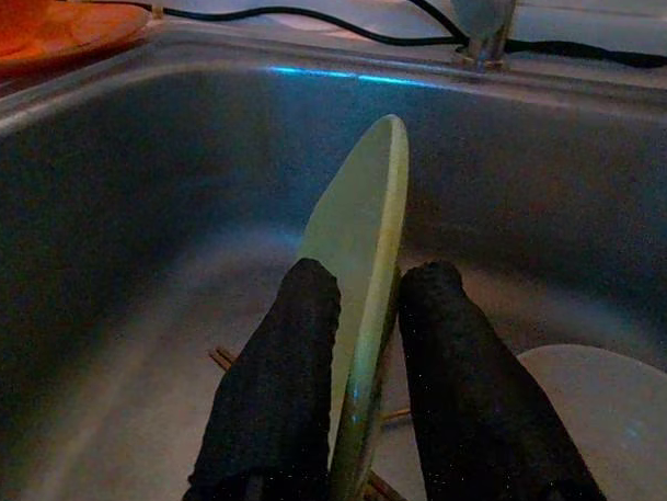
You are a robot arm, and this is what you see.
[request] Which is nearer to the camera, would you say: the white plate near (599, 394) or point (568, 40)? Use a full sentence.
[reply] Of the white plate near (599, 394) and point (568, 40), nearest the camera position is the white plate near (599, 394).
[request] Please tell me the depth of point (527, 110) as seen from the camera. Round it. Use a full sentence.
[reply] Point (527, 110) has a depth from the camera of 30 centimetres.
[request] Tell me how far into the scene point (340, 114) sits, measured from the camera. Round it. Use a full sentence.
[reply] The distance from the camera to point (340, 114) is 34 centimetres.
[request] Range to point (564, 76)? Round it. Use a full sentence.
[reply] Point (564, 76) appears at a camera distance of 32 centimetres.
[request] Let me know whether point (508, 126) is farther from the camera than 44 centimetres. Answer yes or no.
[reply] No
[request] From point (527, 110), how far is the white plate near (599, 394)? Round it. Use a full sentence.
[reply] As the crow flies, point (527, 110) to the white plate near (599, 394) is 21 centimetres.
